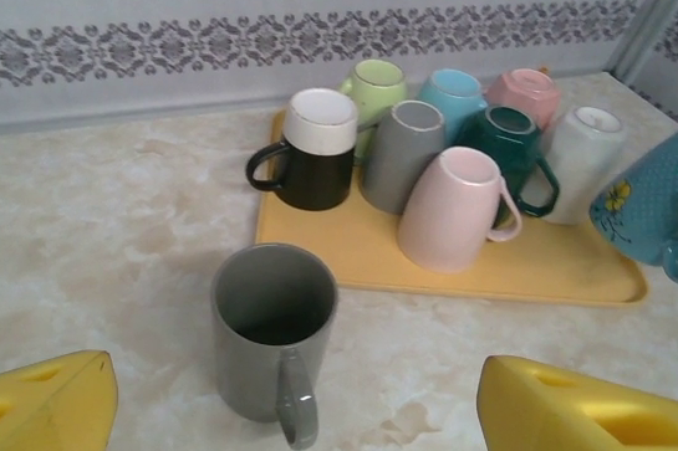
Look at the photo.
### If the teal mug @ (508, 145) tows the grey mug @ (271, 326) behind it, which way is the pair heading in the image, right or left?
right

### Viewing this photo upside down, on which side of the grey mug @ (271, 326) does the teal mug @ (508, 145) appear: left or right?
left

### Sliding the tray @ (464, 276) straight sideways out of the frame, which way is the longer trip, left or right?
left

